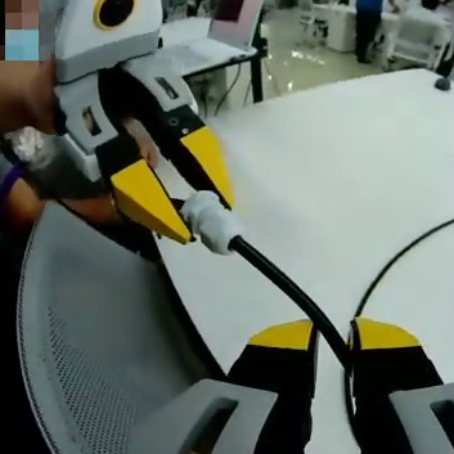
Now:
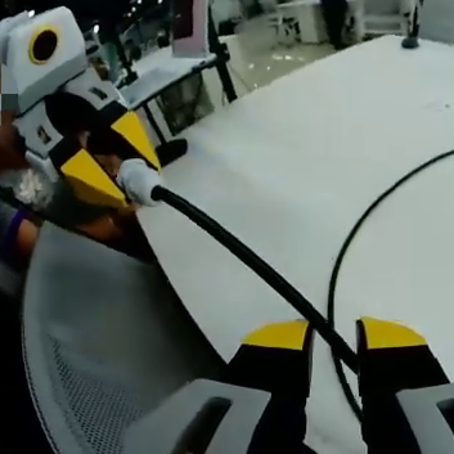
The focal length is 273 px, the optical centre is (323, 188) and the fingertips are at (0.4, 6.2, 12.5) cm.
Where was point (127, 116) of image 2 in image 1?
[203, 131]
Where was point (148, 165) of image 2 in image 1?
[222, 202]
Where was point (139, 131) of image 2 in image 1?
[214, 154]
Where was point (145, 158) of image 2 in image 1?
[219, 192]
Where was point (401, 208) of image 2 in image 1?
[419, 265]
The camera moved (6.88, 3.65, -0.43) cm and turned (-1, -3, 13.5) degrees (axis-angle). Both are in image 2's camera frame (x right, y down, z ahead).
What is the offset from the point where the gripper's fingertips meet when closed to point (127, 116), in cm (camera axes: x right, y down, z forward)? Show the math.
Match in image 1: (203, 131)
Lens distortion: too large to triangulate
Estimated depth ~ 14.3 cm
Right of the camera ~ -13.1 cm
Down from the camera ~ -4.8 cm
Offset = (right, down, depth) - fingertips = (-13.1, -4.8, 14.3) - (0.4, 6.2, 12.5) = (-13.5, -11.0, 1.8) cm
If I closed now, would that point be between the fingertips? no
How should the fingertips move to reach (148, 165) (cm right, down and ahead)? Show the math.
Match in image 1: (222, 202)
Lens distortion: too large to triangulate
Estimated depth ~ 13.9 cm
Right of the camera ~ -10.5 cm
Down from the camera ~ -1.4 cm
Offset = (right, down, depth) - fingertips = (-10.5, -1.4, 13.9) - (0.4, 6.2, 12.5) = (-10.9, -7.6, 1.4) cm
If I closed now, would that point be between the fingertips? no
